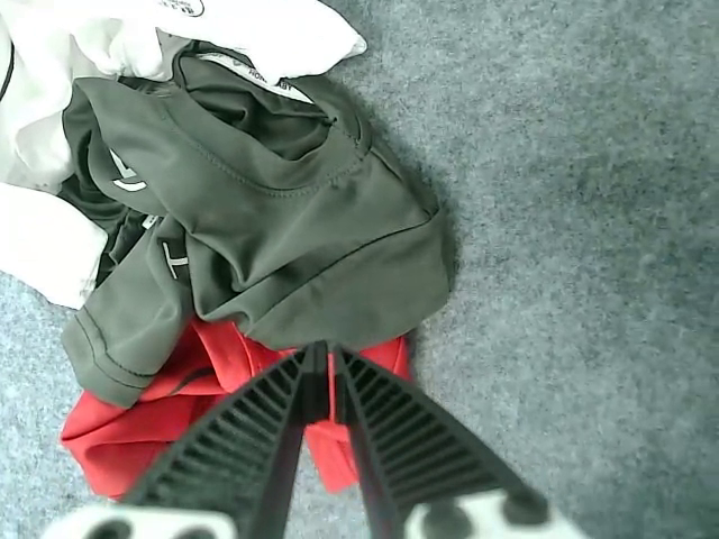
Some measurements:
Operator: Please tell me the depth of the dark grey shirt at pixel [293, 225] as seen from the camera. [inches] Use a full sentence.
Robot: The dark grey shirt at pixel [293, 225] has a depth from the camera of 9.6in.
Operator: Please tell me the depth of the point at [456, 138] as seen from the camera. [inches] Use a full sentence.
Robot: The point at [456, 138] has a depth from the camera of 10.7in.
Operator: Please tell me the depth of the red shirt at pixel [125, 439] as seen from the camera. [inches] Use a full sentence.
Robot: The red shirt at pixel [125, 439] has a depth from the camera of 9.3in.
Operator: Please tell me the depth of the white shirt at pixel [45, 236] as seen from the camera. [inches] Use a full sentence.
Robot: The white shirt at pixel [45, 236] has a depth from the camera of 10.8in.
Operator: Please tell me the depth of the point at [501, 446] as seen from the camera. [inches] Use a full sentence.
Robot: The point at [501, 446] has a depth from the camera of 10.4in.
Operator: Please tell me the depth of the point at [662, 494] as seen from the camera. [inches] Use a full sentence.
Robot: The point at [662, 494] has a depth from the camera of 9.8in.
